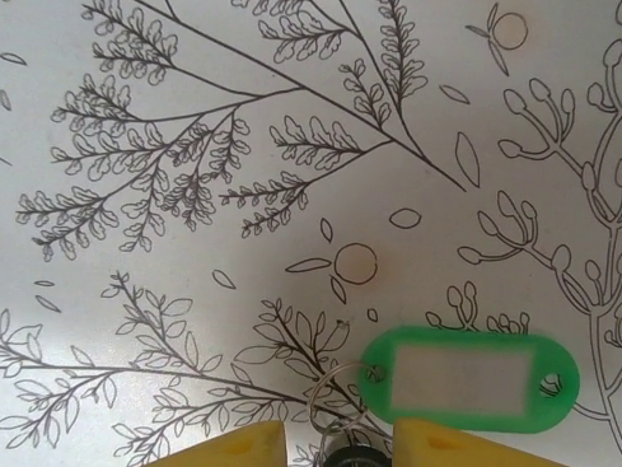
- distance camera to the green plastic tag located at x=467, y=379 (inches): 4.2
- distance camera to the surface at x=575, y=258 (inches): 4.1
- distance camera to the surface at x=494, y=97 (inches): 3.9
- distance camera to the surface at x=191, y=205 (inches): 4.0
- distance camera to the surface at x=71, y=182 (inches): 4.0
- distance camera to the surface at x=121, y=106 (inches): 3.9
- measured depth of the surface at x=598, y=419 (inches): 4.3
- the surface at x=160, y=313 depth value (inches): 4.2
